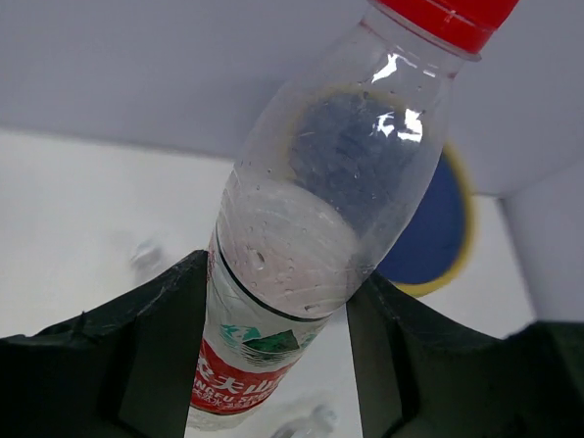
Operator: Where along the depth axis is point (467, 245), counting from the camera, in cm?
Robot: The camera is 41 centimeters from point (467, 245).
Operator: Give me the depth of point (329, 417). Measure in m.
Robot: Maybe 0.56 meters.
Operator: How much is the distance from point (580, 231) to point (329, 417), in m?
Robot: Roughly 0.63 meters.
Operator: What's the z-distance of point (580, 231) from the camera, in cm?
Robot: Its depth is about 78 centimeters.
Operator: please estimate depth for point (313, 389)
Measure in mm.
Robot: Looks like 566 millimeters.
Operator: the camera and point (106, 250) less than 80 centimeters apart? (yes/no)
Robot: yes
